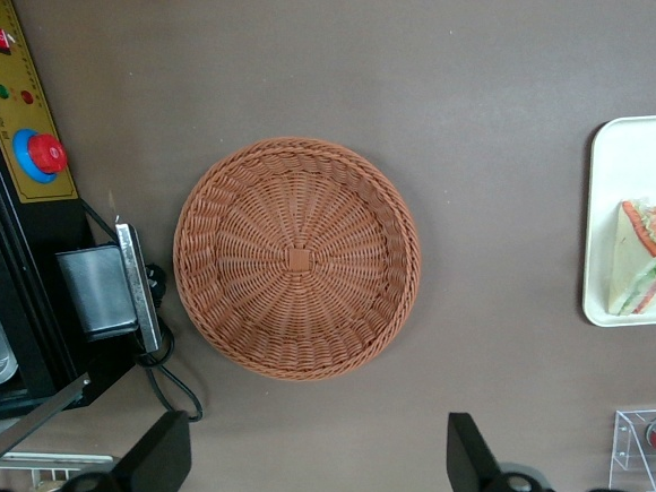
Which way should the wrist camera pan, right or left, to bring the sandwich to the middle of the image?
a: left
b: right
b

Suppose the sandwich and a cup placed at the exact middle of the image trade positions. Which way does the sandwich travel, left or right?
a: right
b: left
b

